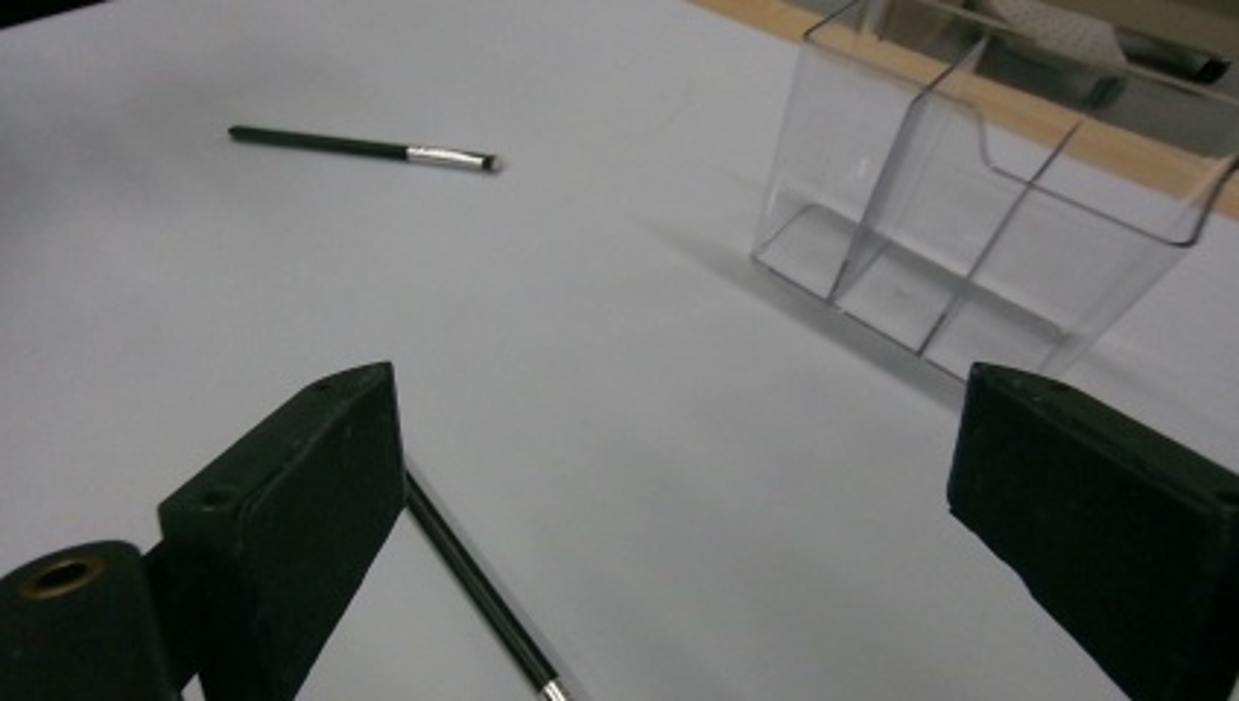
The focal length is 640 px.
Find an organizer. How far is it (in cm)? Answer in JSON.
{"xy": [954, 167], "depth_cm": 19.9}
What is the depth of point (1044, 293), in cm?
20.3
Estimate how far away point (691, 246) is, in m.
0.293
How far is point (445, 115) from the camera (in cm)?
35.5
